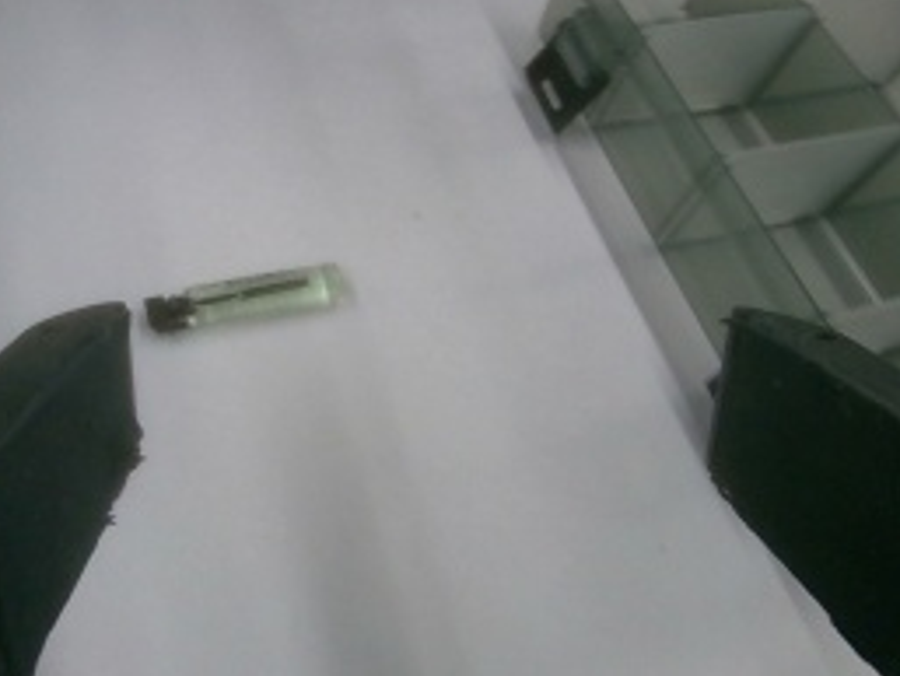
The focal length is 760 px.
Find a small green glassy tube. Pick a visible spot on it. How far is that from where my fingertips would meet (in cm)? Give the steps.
Where the fingertips would meet: at (416, 335), depth ≈ 11.2 cm
Small green glassy tube: at (288, 292), depth ≈ 20.7 cm
Ahead = object depth - fingertip depth = 20.7 - 11.2 = 9.5 cm
Right of the fingertips ≈ -2.7 cm
Down from the fingertips ≈ -0.6 cm
Total distance = √(ahead² + right² + down²) = √(9.5² + (-2.7)² + (-0.6)²) = 9.9 cm
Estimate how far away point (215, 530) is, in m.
0.177
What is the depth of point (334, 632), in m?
0.169
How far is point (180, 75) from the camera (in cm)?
24.7
